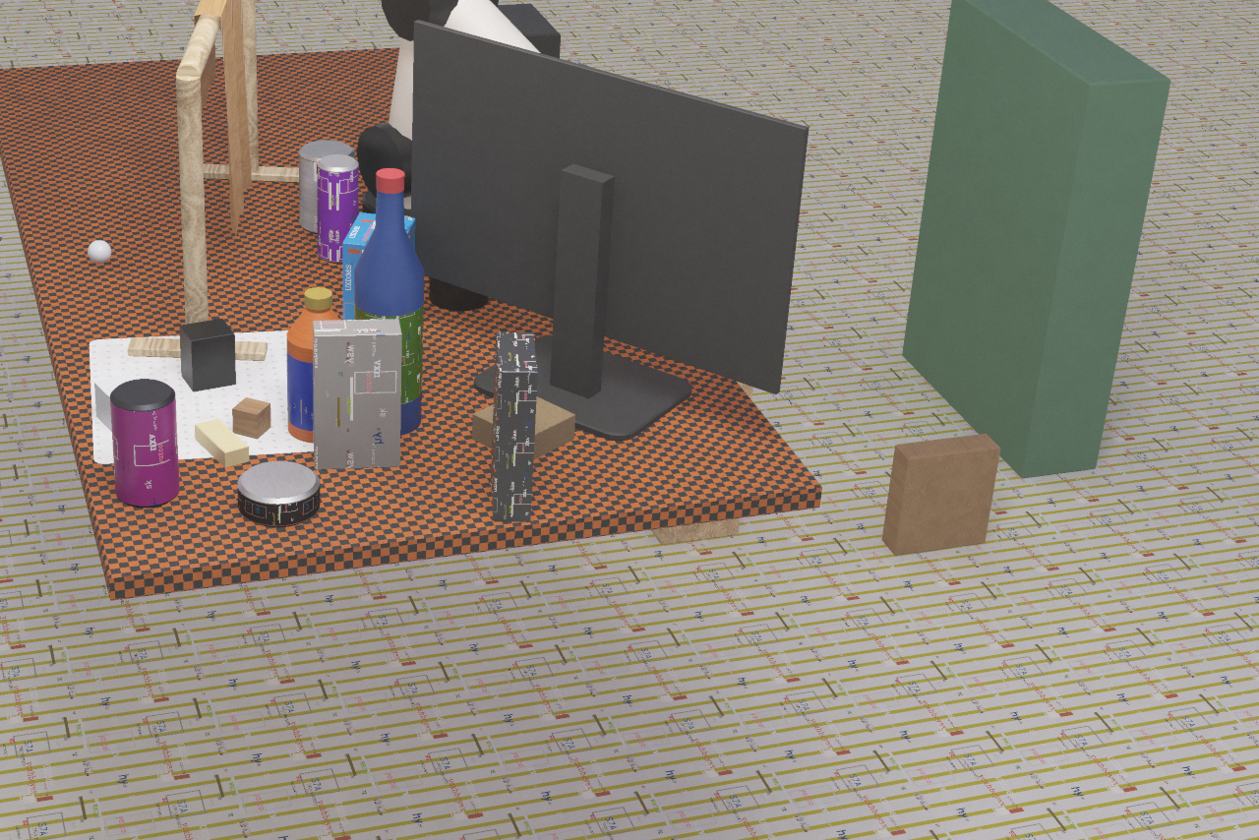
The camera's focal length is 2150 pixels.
More than 6 m between the camera and the ball at pixel (99, 252)?
No
is pixel (277, 316) closer than 2 m to the camera
No
Is pixel (381, 774) or is the box at pixel (356, 393) the farther one from the camera? Reply in plain English.
Pixel (381, 774) is the more distant one.
Tell me the distance from the viewpoint to the can at pixel (278, 494). (Unit: metres) Reply in plain English.
2.22 m from the camera.
